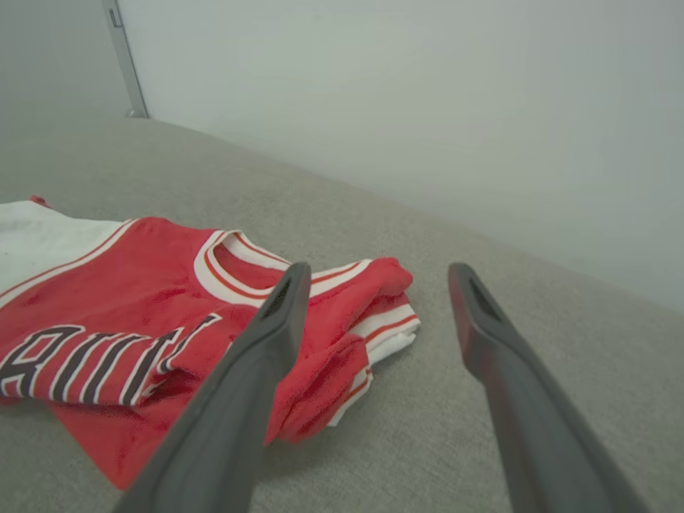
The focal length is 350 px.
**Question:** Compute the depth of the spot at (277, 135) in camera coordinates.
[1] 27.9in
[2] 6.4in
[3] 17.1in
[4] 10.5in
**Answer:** [1] 27.9in

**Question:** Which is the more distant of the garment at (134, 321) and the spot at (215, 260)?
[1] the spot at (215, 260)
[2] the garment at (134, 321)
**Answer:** [1] the spot at (215, 260)

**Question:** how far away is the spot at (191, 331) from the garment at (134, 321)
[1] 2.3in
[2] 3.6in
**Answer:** [1] 2.3in

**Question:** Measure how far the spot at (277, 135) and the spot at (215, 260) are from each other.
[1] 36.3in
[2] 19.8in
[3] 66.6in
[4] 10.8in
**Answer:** [2] 19.8in

